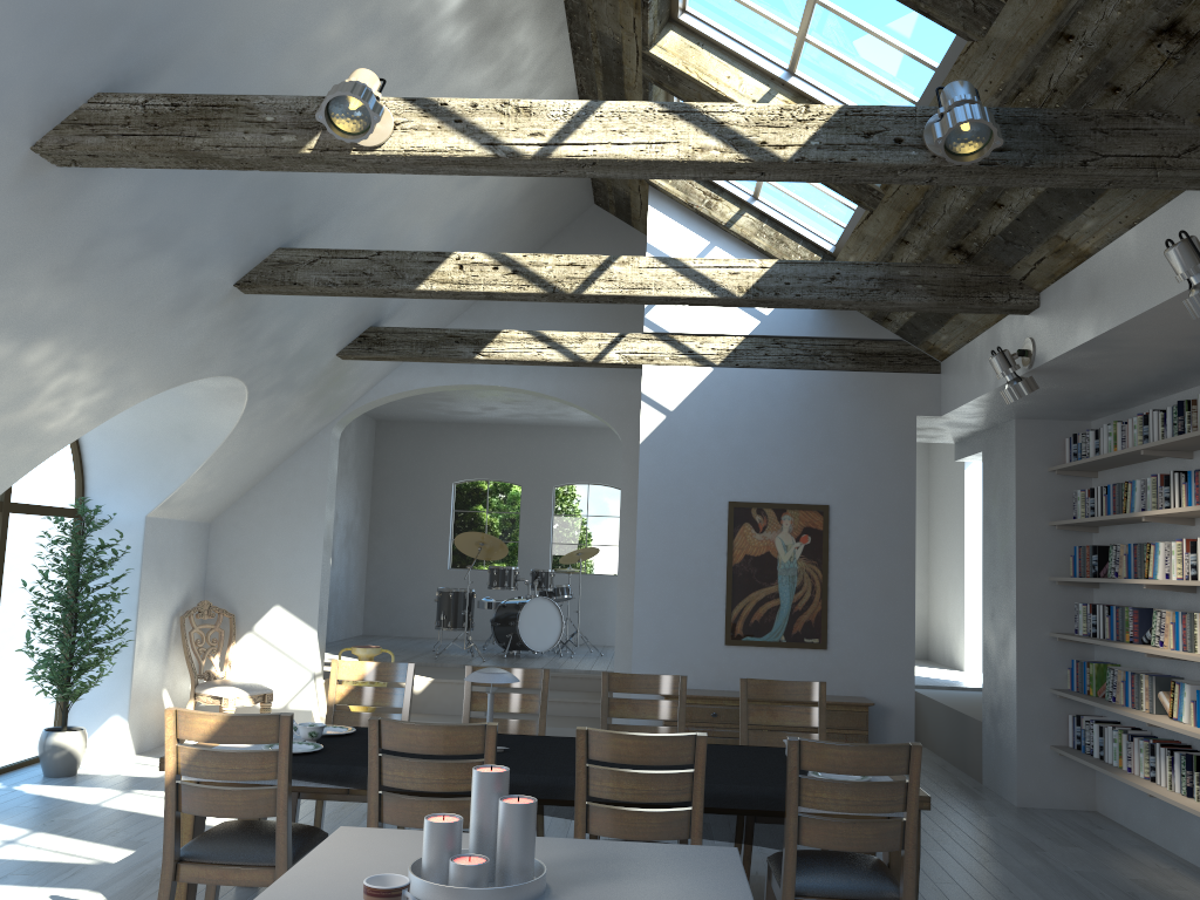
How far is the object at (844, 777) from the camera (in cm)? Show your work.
Edge pixels: (806, 774), (874, 779)
Physical span: about 28.1 cm
Apparent span = sqrt((874 - 806)^2 + (779 - 774)^2) = 68 px
Focal length: about 1040 px
Depth = focal length * physical span / apparent span = 1040 * 28.1 / 68 = 429.8 cm
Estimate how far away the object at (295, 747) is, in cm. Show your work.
Edge pixels: (262, 749), (323, 746)
Physical span: about 26.0 cm
Apparent span = sqrt((323 - 262)^2 + (749 - 746)^2) = 61 px
Depth = focal length * physical span / apparent span = 1040 * 26.0 / 61 = 443.3 cm
